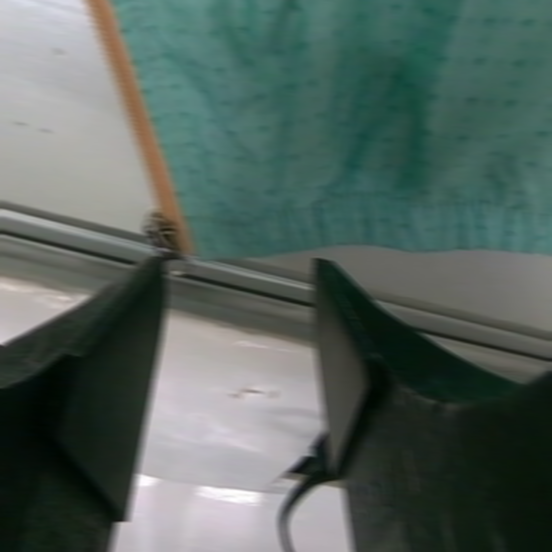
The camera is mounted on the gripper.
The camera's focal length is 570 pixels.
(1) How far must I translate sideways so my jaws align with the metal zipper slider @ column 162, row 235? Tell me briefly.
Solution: It's 2.8 cm to the left.
